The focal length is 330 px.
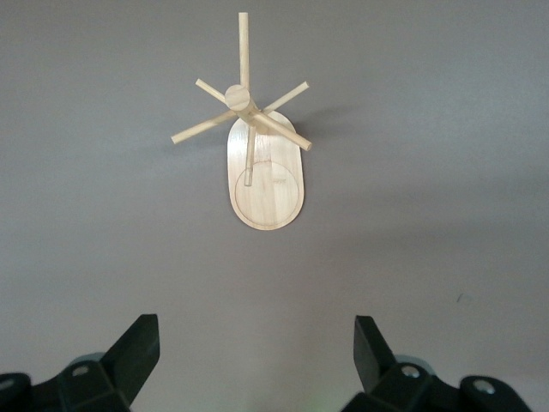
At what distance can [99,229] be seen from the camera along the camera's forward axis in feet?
2.118

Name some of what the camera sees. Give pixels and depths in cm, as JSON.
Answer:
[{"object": "rack", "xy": [262, 167], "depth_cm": 61.0}]

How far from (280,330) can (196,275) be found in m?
0.201

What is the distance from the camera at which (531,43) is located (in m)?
0.573

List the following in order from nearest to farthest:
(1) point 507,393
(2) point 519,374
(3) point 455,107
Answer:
(1) point 507,393 → (3) point 455,107 → (2) point 519,374

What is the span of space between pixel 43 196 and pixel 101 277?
192 mm

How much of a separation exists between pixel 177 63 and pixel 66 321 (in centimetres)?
55.9

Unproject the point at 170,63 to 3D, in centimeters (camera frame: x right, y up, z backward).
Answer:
(-19.3, 26.3, -59.7)

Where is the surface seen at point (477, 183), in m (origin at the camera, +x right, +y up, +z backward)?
(0.369, 0.049, -0.609)

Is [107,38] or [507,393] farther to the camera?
[107,38]

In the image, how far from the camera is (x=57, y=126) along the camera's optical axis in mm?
620

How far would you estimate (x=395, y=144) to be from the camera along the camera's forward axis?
1.984ft

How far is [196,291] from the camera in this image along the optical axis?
0.657 m

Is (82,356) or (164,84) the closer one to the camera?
(164,84)

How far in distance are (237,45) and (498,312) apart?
0.705 m

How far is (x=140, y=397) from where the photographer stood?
696 mm

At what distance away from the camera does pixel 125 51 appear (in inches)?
23.50

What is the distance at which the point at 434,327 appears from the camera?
0.650 meters
